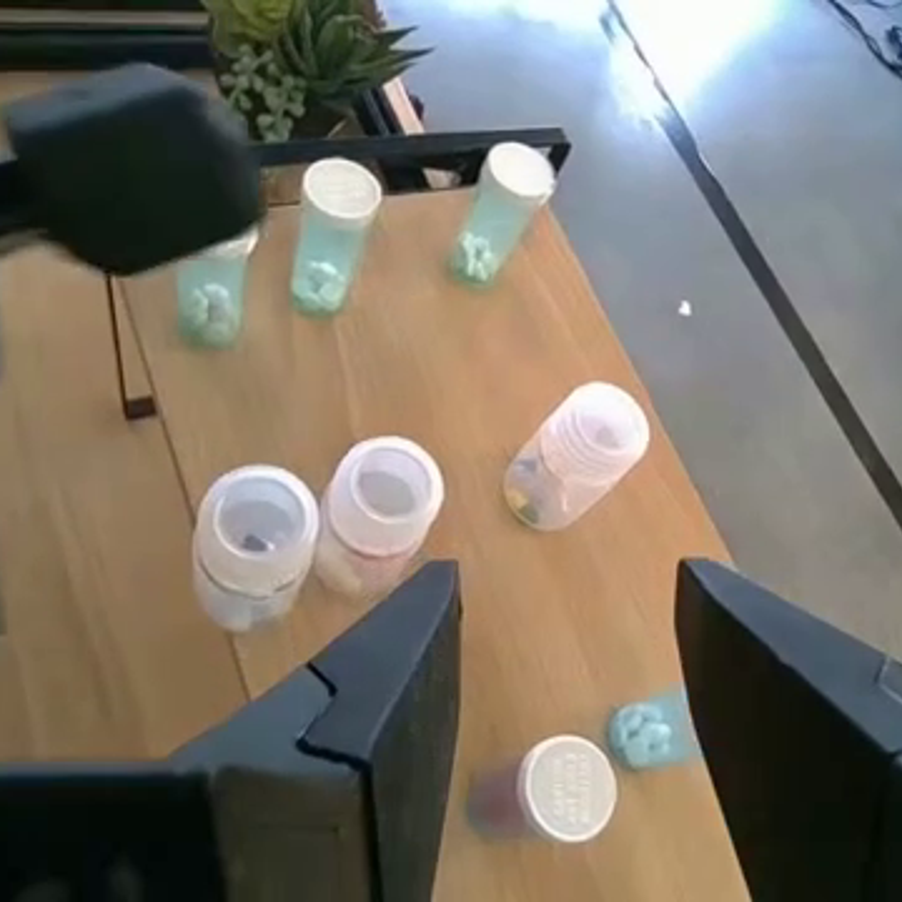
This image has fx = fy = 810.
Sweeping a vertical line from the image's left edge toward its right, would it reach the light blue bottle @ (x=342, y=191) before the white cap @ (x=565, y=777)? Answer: yes
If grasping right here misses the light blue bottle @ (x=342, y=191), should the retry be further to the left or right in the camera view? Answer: left
